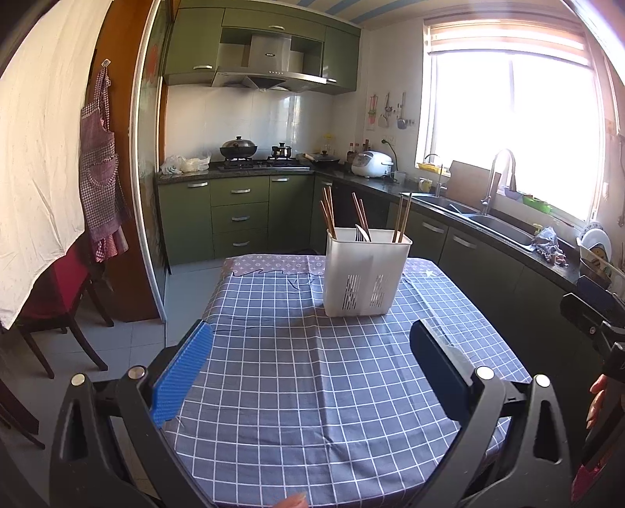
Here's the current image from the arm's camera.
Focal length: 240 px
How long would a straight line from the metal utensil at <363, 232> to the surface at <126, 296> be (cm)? Somewhere around 144.3 cm.
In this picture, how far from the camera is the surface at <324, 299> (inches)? 17.8 in, roughly.
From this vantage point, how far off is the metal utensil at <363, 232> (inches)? About 16.4 in.
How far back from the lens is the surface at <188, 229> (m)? Close to 1.686 m.
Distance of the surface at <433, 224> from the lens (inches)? About 40.6 in from the camera.
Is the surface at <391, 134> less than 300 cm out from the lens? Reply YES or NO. YES
